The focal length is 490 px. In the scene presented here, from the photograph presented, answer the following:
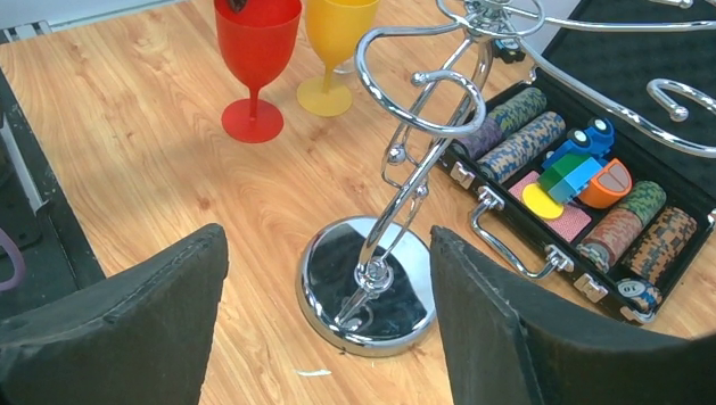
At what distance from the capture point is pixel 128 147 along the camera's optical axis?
0.541 m

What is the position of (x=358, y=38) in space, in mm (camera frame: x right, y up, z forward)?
(0, 182, 533)

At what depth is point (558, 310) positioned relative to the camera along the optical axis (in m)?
0.083

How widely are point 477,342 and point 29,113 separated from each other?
0.611 metres

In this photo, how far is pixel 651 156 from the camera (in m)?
0.632

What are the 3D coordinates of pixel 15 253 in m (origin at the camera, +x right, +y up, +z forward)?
(-0.306, -0.045, 0.429)

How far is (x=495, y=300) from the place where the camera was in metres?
0.089

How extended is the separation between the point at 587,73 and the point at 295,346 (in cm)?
51.9

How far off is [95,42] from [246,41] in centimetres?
29.9

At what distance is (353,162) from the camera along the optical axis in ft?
1.935

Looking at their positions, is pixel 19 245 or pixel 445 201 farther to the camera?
pixel 445 201

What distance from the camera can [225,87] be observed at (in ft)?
2.046

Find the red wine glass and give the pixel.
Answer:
(258, 36)

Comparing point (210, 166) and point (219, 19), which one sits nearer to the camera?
point (219, 19)

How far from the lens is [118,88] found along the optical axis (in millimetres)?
589

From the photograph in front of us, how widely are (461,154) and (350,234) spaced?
0.174m

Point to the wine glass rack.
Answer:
[439, 77]

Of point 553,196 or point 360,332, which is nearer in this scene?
point 360,332

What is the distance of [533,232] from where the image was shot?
54.3cm
